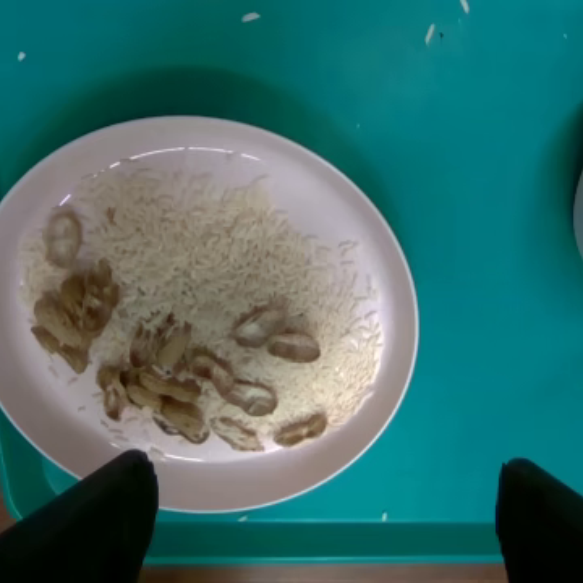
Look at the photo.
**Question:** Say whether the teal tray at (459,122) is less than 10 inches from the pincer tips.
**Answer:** Yes

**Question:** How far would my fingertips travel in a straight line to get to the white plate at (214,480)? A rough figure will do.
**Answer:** 7 inches in a straight line.

